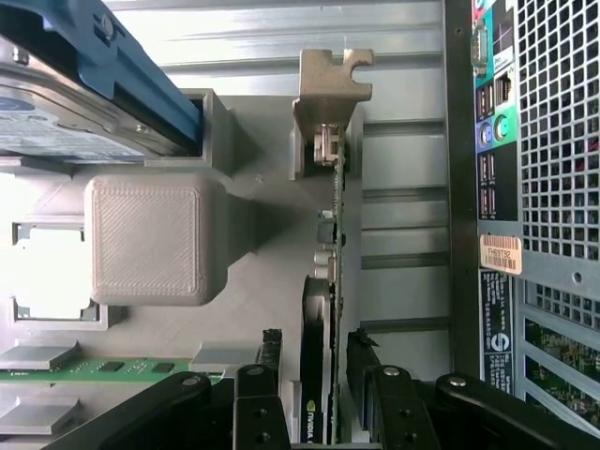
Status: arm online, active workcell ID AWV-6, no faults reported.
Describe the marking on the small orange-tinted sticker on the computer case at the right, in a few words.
A barcode with printed characters
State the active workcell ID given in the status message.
The active workcell ID is AWV-6.
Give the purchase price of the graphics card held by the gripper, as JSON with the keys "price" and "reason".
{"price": null, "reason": "The price can't be told from the photo."}
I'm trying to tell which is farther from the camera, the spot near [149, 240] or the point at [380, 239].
The point at [380, 239].
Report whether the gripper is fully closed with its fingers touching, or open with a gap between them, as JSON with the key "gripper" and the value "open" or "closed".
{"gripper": "open"}
